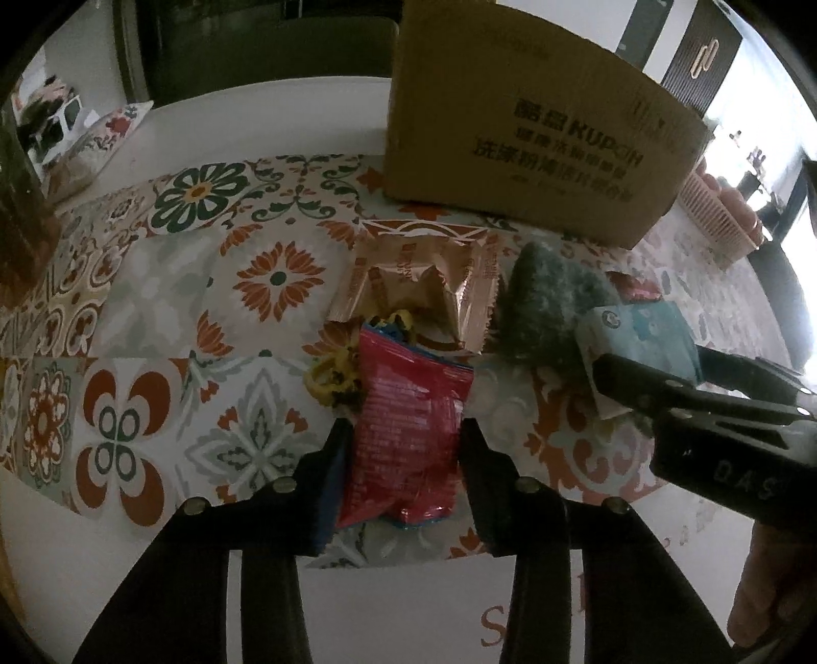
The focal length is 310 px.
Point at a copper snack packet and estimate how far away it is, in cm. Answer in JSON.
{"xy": [440, 277], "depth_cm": 13.4}
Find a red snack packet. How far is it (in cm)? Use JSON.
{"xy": [407, 429], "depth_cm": 10.8}
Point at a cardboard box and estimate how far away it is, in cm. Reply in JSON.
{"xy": [511, 116], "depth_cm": 13.5}
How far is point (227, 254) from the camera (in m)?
0.170
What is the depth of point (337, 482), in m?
0.091
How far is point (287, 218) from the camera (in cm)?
18.9
